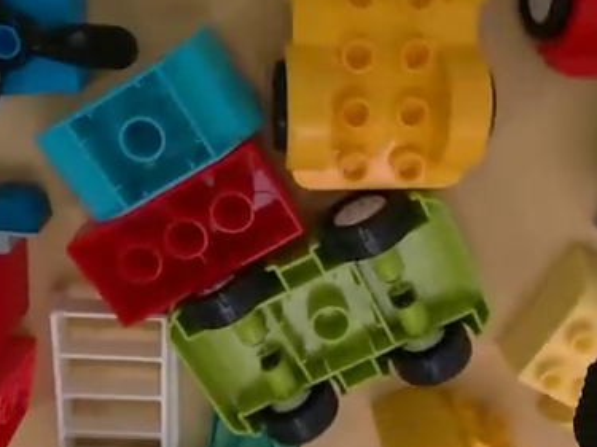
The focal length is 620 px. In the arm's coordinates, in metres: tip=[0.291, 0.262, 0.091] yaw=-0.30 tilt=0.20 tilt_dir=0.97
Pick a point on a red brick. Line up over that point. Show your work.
Red brick: at (185, 234)
Spot straight below the gripper: (263, 208)
Error right in the image ≈ -0.023 m
Error up in the image ≈ -0.007 m
Image right, in the arm's axes = (cos(yaw), sin(yaw)) = (cos(-0.30), sin(-0.30)) = (0.955, -0.296)
Image up, in the arm's axes = (-sin(yaw), cos(yaw)) = (0.296, 0.955)
Move = error right × image right + error up × image up = -0.023 × (0.955, -0.296) + (-0.007) × (0.296, 0.955) = (-0.024, 0.000) m
Target = tip + move = (0.291, 0.262) + (-0.024, 0.000) = (0.267, 0.262) m
Length of the move = √((-0.024)² + 0.000²) = 0.024 m
Lined up already (within 0.02 m)? 0.024 ≥ 0.02, so no
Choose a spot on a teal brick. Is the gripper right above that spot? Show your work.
Teal brick: at (148, 124)
Spot straight below the gripper: (263, 208)
Error right in the image ≈ -0.032 m
Error up in the image ≈ 0.026 m
Image right, in the arm's axes = (cos(yaw), sin(yaw)) = (cos(-0.30), sin(-0.30)) = (0.955, -0.296)
Image up, in the arm's axes = (-sin(yaw), cos(yaw)) = (0.296, 0.955)
Move = error right × image right + error up × image up = -0.032 × (0.955, -0.296) + 0.026 × (0.296, 0.955) = (-0.023, 0.034) m
Target = tip + move = (0.291, 0.262) + (-0.023, 0.034) = (0.268, 0.296) m
Length of the move = √((-0.023)² + 0.034²) = 0.041 m
Lined up (within 0.02 m)? 0.041 ≥ 0.02, so no
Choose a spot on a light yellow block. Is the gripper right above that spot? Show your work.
Light yellow block: at (586, 326)
Spot straight below the gripper: (263, 208)
Error right in the image ≈ 0.110 m
Error up in the image ≈ -0.048 m
Image right, in the arm's axes = (cos(yaw), sin(yaw)) = (cos(-0.30), sin(-0.30)) = (0.955, -0.296)
Image up, in the arm's axes = (-sin(yaw), cos(yaw)) = (0.296, 0.955)
Move = error right × image right + error up × image up = 0.110 × (0.955, -0.296) + (-0.048) × (0.296, 0.955) = (0.091, -0.078) m
Target = tip + move = (0.291, 0.262) + (0.091, -0.078) = (0.382, 0.184) m
Length of the move = √(0.091² + (-0.078)²) = 0.120 m
Lined up (within 0.02 m)? 0.120 ≥ 0.02, so no
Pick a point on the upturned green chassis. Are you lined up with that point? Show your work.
Upturned green chassis: at (330, 323)
Spot straight below the gripper: (263, 208)
Error right in the image ≈ 0.021 m
Error up in the image ≈ -0.042 m
Image right, in the arm's axes = (cos(yaw), sin(yaw)) = (cos(-0.30), sin(-0.30)) = (0.955, -0.296)
Image up, in the arm's axes = (-sin(yaw), cos(yaw)) = (0.296, 0.955)
Move = error right × image right + error up × image up = 0.021 × (0.955, -0.296) + (-0.042) × (0.296, 0.955) = (0.008, -0.046) m
Target = tip + move = (0.291, 0.262) + (0.008, -0.046) = (0.299, 0.216) m
Length of the move = √(0.008² + (-0.046)²) = 0.047 m
Lined up (within 0.02 m)? 0.047 ≥ 0.02, so no
